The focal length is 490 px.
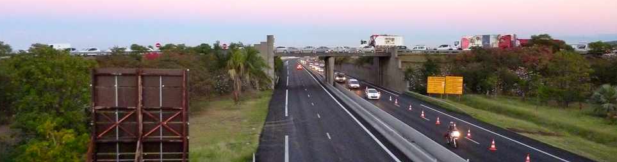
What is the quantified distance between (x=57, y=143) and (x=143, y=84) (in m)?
6.40

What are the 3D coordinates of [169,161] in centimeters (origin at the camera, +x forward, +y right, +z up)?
(1504, -425, -245)

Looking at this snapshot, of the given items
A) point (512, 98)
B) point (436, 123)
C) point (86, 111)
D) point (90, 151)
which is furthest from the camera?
point (512, 98)

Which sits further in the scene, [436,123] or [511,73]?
[511,73]

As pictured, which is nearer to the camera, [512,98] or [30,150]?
[30,150]

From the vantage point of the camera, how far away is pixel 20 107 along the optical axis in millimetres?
23274

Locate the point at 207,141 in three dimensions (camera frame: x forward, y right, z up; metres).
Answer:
(27.66, -5.68, -3.42)

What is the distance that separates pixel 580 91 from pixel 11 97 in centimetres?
4673

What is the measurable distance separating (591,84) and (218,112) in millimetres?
38326

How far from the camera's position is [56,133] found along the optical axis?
60.7 feet

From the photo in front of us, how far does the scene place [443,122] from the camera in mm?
35085

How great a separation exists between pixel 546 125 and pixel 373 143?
58.5 feet

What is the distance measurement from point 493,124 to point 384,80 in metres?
44.2

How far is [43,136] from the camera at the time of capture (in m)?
21.1

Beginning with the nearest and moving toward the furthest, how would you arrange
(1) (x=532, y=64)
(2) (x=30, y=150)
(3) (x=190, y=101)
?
(2) (x=30, y=150) < (3) (x=190, y=101) < (1) (x=532, y=64)

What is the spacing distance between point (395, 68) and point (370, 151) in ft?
159

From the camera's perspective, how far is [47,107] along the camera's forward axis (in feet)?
79.5

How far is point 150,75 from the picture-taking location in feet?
47.7

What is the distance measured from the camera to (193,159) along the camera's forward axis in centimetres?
2200

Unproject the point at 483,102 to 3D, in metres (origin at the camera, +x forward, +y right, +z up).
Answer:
(50.11, 17.80, -2.22)

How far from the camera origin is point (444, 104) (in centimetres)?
4793

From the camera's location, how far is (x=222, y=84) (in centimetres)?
6169
